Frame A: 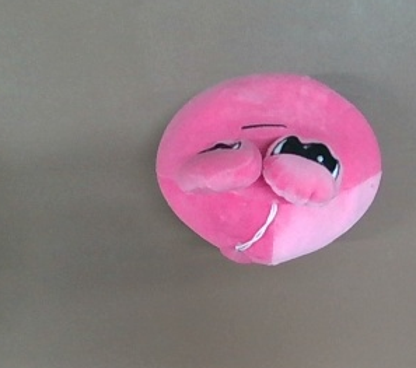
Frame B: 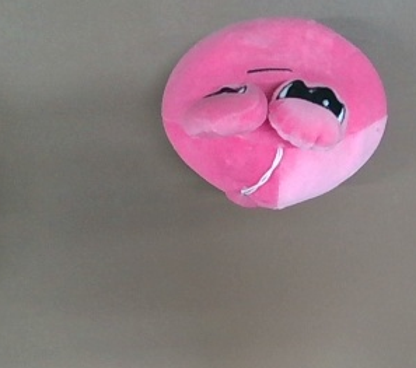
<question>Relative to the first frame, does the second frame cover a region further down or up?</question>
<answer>down</answer>
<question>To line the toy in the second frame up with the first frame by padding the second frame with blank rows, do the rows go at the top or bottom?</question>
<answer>top</answer>
